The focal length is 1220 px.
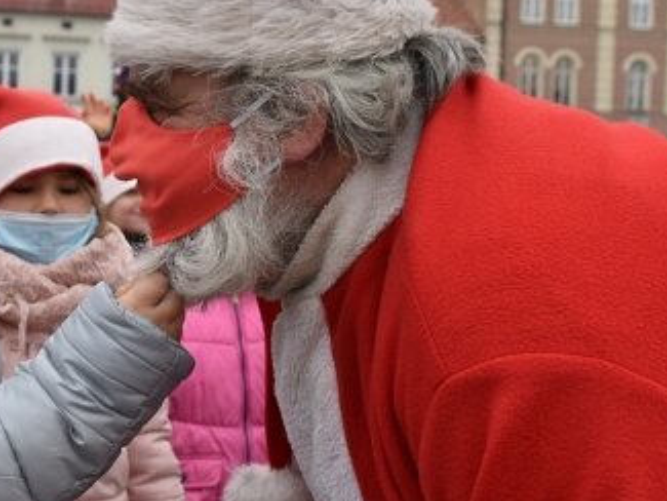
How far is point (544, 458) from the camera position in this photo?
1.24 meters

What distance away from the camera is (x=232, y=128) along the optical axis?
154 cm

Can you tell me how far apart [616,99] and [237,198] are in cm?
5074

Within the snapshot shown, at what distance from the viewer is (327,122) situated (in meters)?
1.51

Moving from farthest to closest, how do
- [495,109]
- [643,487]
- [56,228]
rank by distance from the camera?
[56,228], [495,109], [643,487]

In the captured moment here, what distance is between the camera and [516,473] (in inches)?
49.1

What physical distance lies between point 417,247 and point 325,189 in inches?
9.1

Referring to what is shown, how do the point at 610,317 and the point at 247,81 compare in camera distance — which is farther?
the point at 247,81

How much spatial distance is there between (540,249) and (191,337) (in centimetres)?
227

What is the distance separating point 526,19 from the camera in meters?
50.2

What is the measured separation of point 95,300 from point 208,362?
1.85m

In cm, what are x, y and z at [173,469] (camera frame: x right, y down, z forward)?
(-40, 54, 301)

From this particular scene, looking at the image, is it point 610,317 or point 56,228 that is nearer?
point 610,317

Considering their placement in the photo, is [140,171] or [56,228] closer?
[140,171]

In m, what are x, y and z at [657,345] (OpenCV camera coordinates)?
(0.33, 0.10, 1.25)

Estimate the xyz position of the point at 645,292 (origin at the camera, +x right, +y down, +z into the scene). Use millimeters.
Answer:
(320, 43, 1279)

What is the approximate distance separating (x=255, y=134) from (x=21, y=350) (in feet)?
5.43

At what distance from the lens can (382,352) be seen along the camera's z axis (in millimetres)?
1432

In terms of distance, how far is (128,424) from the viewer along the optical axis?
1.68 m

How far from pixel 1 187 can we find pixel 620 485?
8.00 feet

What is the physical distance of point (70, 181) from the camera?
3.41 meters

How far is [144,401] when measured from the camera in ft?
5.46

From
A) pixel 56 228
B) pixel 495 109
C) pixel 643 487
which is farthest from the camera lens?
pixel 56 228
